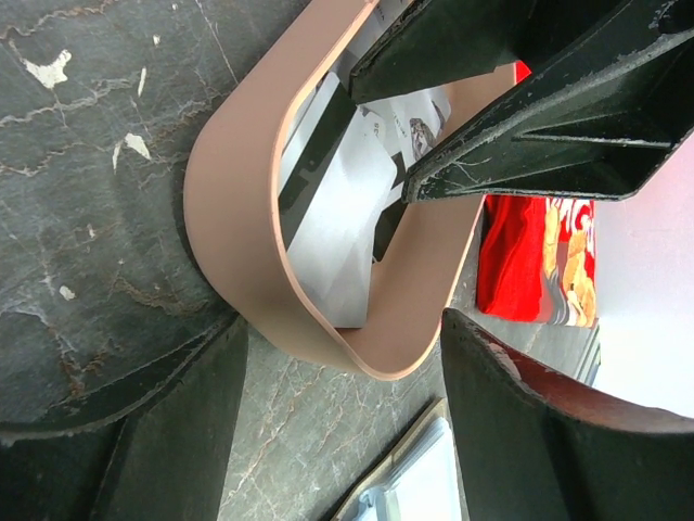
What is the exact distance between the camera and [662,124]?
0.466ft

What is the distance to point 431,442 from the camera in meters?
0.24

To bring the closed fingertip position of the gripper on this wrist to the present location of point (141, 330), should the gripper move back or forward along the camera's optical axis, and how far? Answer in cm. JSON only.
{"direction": "back", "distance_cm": 2.2}

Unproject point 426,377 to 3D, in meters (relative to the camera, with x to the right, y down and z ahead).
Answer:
(0.044, 0.064, 0.258)

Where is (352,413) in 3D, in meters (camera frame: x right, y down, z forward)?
(0.003, 0.066, 0.204)

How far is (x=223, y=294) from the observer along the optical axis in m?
0.14

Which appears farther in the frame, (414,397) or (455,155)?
(414,397)

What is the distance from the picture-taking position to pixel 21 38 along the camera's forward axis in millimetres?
103

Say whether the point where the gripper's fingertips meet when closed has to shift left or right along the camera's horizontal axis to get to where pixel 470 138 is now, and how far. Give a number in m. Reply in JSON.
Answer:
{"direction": "right", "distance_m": 0.037}

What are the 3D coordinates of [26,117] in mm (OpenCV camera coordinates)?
(-72, -32, 104)

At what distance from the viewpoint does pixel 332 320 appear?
17.1cm

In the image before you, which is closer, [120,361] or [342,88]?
[120,361]

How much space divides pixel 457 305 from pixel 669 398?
0.57 metres

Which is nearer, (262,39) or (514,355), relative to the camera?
(514,355)

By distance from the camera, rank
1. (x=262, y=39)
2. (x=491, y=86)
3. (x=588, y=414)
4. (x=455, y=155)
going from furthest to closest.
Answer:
(x=491, y=86) > (x=262, y=39) > (x=455, y=155) > (x=588, y=414)

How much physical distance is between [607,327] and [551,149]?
636mm

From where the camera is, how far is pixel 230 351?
0.12 m

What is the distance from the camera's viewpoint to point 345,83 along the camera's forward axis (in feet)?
0.57

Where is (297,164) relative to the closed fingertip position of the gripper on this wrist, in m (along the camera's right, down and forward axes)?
(-0.015, -0.051, 0.005)

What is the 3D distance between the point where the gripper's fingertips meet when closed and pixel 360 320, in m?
0.03

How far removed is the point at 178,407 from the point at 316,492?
4.71 inches

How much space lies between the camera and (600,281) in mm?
670

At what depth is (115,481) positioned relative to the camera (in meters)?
0.06

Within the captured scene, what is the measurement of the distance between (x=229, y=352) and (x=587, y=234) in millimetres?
512

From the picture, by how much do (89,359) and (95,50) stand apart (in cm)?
7.7

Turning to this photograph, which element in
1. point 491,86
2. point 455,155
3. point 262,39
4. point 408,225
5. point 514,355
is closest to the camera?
point 514,355

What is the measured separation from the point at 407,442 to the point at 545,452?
17.3 centimetres
